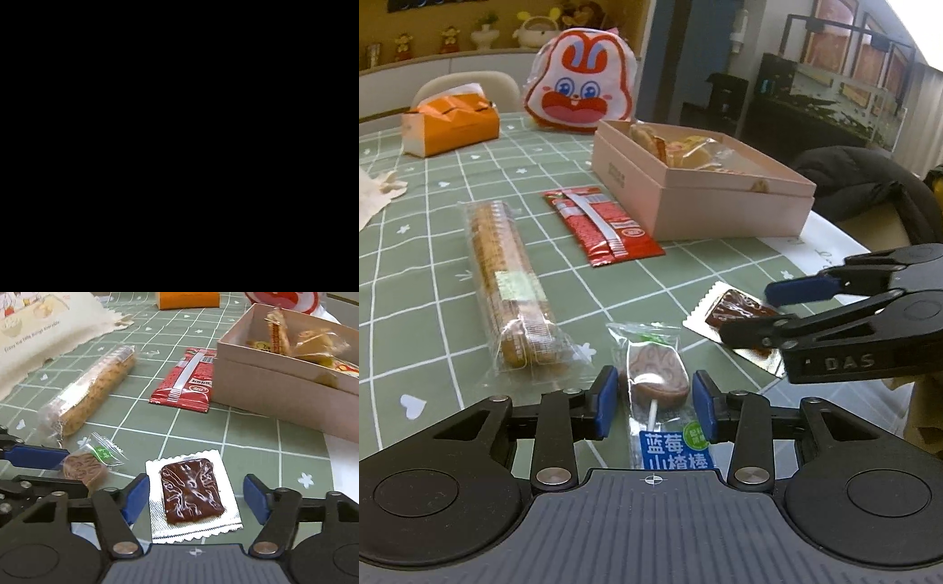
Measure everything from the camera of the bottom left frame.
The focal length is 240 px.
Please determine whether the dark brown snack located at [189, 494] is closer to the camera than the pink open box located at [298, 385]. yes
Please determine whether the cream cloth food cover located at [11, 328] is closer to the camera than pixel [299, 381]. no
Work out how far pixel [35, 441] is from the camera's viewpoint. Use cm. 22.0cm
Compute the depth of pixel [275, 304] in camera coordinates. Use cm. 47.1cm
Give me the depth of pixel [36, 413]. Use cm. 25.2cm
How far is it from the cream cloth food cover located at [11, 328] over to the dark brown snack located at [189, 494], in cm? 38.8cm
